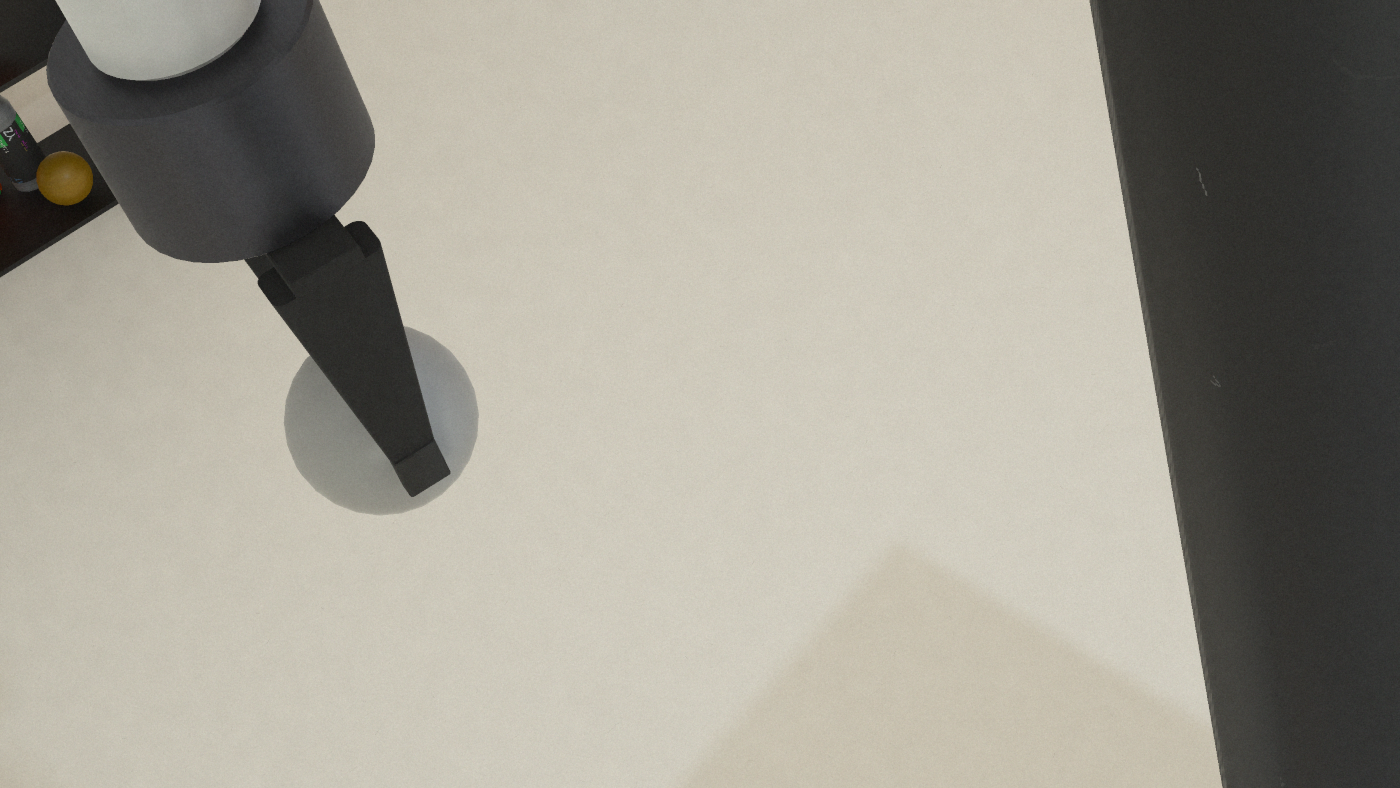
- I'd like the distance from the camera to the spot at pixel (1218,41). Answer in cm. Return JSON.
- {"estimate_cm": 18.1}
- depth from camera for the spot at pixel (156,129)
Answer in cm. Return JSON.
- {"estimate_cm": 47.1}
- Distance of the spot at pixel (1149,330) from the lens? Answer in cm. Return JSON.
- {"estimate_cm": 24.4}
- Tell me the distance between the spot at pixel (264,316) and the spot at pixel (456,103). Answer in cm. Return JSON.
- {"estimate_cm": 37.6}
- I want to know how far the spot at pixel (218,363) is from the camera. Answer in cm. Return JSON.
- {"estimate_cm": 202.4}
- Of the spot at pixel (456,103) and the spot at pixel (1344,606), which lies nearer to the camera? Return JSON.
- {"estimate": "spot at pixel (1344,606)"}
